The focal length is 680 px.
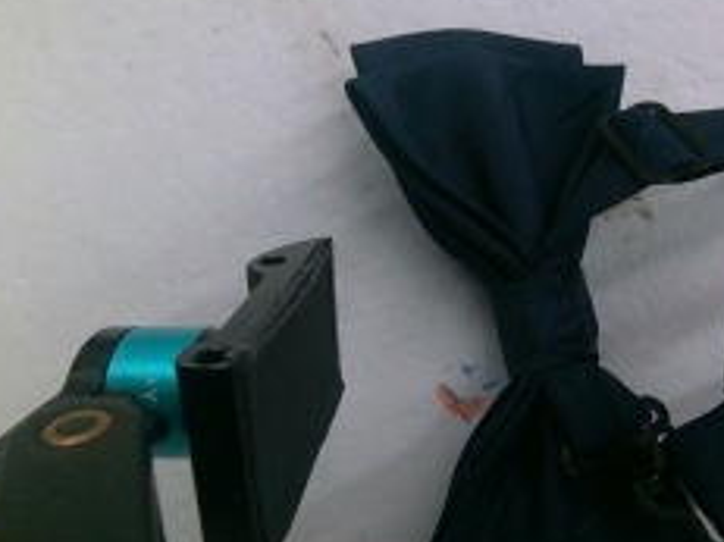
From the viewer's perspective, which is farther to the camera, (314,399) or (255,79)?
(255,79)

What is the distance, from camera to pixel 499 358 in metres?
0.131

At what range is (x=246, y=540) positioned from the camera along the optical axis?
0.246 ft

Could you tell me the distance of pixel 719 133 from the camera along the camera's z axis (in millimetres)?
110

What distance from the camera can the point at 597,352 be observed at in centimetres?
11.5

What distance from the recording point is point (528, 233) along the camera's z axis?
11.8cm

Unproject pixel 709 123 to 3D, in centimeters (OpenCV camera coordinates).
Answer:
(6.2, -2.6, 11.3)

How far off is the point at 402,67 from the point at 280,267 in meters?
0.052

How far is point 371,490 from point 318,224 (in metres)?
0.053

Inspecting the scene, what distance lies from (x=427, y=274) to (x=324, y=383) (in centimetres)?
4.6

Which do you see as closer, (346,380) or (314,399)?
(314,399)

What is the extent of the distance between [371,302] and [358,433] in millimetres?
25

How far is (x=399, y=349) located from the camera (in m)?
0.134

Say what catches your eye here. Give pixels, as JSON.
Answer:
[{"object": "bow tie", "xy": [496, 136]}]

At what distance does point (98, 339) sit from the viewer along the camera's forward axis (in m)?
0.085

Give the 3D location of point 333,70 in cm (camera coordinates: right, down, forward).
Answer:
(-0.6, -4.3, 14.8)

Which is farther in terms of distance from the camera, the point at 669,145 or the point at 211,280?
the point at 211,280

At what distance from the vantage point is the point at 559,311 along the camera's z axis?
11.5 cm
